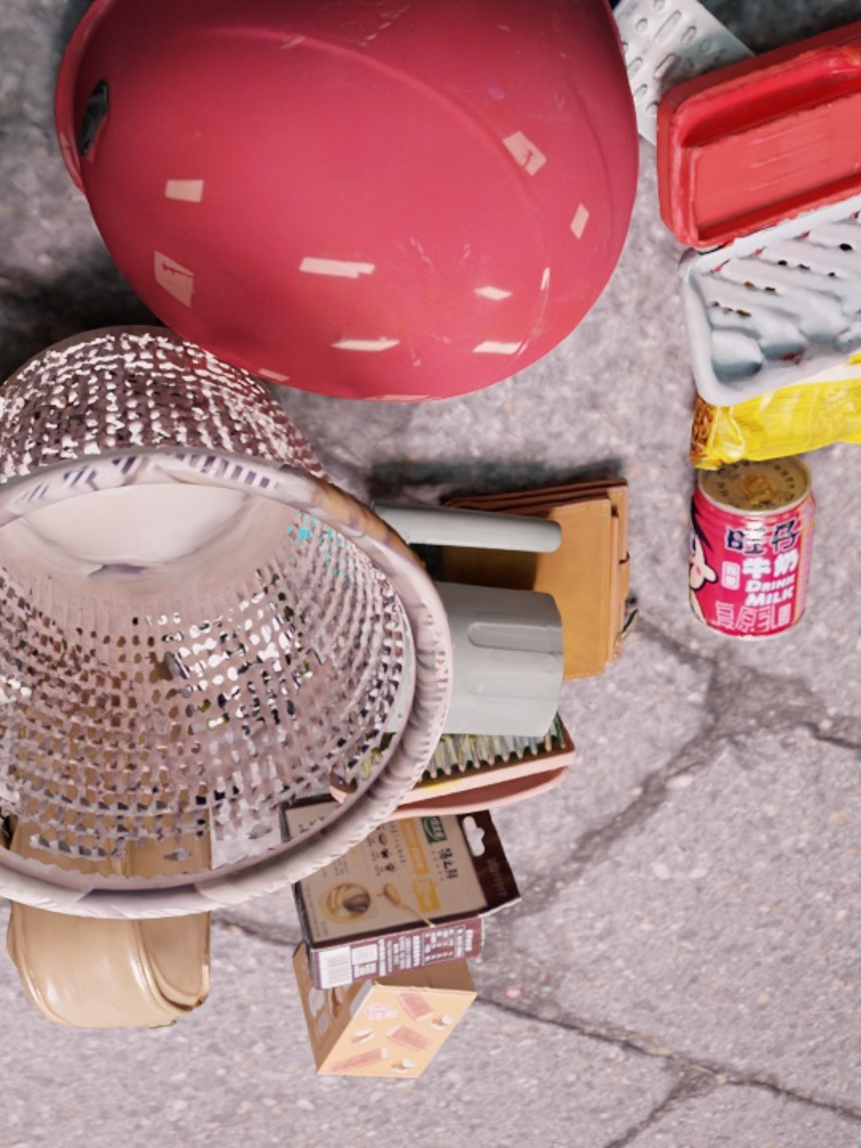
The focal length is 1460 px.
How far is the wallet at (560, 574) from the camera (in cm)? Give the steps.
Opposite edges: (564, 484), (564, 679)
Real span ≈ 11.0 cm
Apparent span = 679 − 484 = 195 px
Distance = focal length × real span / apparent span = 1460 × 11.0 / 195 = 82.4 cm
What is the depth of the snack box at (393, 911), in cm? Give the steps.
Opposite edges: (299, 921), (513, 873)
Real span ≈ 13.3 cm
Apparent span = √((513 − 299)² + (921 − 873)²) = 219 px
Distance = focal length × real span / apparent span = 1460 × 13.3 / 219 = 88.7 cm
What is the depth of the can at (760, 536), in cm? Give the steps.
Opposite edges: (749, 460), (749, 639)
Real span ≈ 9.9 cm
Apparent span = 639 − 460 = 179 px
Distance = focal length × real span / apparent span = 1460 × 9.9 / 179 = 80.7 cm
